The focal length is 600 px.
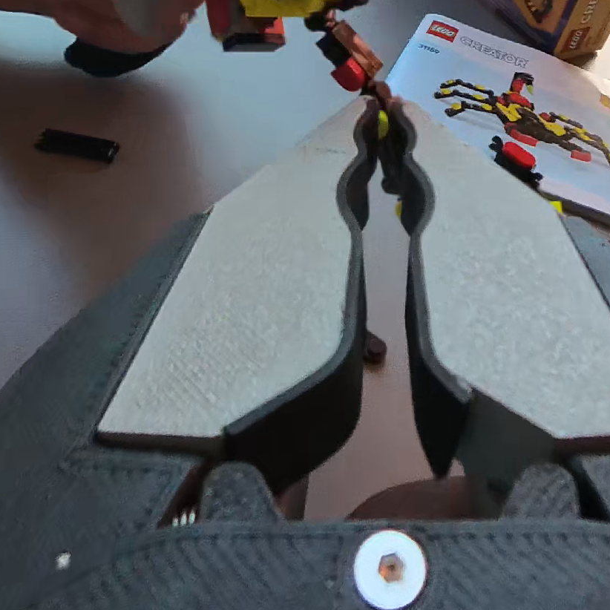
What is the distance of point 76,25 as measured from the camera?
21.6 cm

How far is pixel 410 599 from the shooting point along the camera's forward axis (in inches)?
2.25

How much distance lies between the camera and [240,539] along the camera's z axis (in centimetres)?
5.9

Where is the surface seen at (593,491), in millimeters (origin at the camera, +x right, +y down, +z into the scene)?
(29, 18, 62)

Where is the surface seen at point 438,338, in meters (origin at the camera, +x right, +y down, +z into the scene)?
(0.017, 0.003, 0.077)

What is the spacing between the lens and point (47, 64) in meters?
0.261

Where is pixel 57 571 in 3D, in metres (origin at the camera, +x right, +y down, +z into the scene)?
(-0.021, 0.022, 0.064)

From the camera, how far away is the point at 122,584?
58 mm

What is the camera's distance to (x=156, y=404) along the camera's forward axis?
74mm

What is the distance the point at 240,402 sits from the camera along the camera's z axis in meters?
0.073

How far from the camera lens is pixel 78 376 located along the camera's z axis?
0.078 metres

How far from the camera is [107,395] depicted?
76 millimetres
